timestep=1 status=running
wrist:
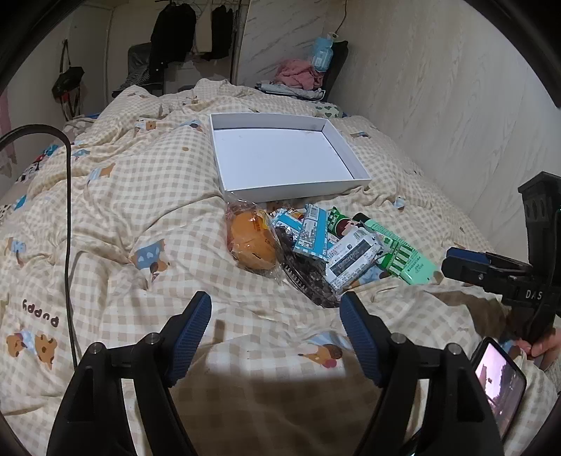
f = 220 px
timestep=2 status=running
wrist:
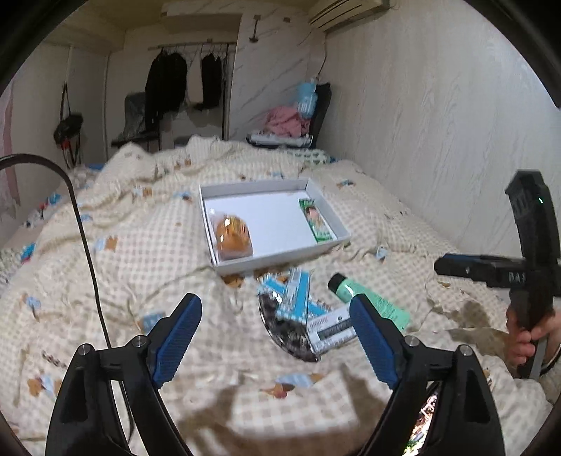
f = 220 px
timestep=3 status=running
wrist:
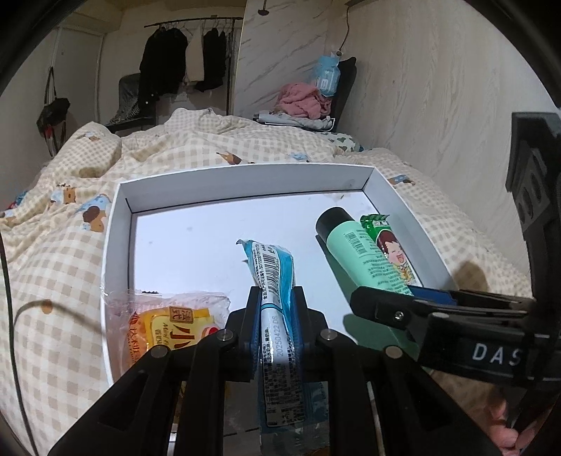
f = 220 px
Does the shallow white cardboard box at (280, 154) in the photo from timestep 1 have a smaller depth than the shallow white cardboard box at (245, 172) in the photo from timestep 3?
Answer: no
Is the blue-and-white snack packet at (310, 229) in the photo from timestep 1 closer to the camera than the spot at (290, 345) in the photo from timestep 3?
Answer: no
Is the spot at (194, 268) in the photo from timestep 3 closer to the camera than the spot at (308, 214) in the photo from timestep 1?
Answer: yes
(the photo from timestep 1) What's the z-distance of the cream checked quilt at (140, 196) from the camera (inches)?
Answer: 10 inches
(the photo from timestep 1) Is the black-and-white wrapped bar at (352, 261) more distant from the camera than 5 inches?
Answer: yes
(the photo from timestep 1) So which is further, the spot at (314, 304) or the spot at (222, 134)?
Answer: the spot at (222, 134)
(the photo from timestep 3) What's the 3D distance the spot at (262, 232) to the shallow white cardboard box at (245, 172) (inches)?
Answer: 2 inches
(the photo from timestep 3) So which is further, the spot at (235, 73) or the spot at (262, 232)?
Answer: the spot at (235, 73)
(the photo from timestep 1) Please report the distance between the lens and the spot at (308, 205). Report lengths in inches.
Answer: 13 inches
